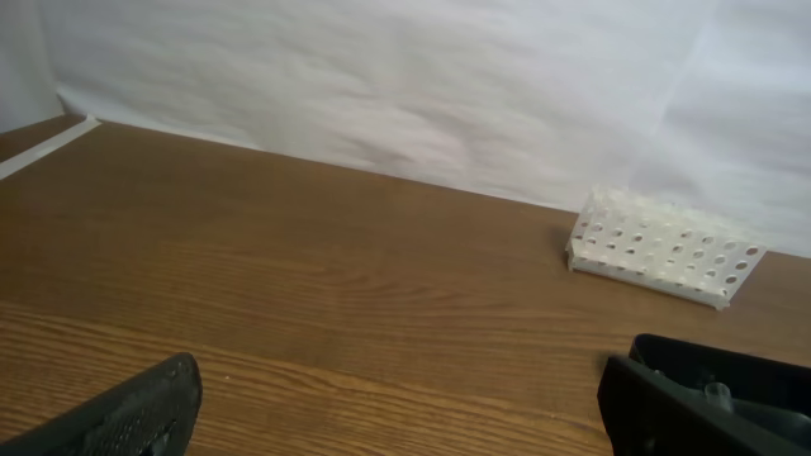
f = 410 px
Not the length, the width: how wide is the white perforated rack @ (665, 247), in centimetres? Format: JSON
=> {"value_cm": 9.6}
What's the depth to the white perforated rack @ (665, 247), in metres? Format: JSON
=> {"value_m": 0.451}
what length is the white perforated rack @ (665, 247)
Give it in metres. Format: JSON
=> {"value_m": 0.187}
